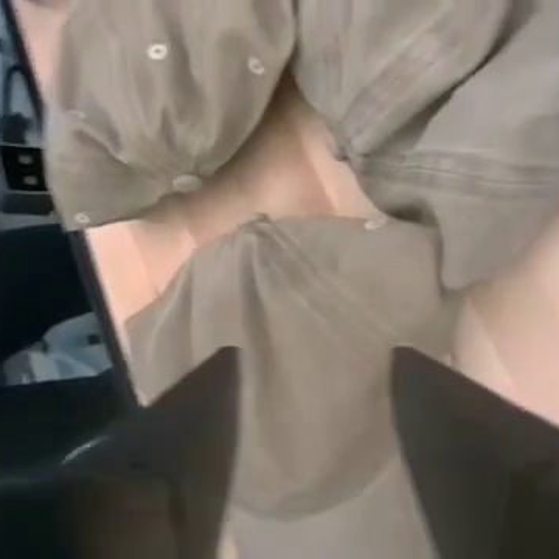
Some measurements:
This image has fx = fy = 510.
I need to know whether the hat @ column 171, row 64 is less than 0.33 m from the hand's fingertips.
yes
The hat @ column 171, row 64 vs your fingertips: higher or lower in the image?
higher
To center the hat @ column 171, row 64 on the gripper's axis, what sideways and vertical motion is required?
left: 0.060 m / up: 0.069 m
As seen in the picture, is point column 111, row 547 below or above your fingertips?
below
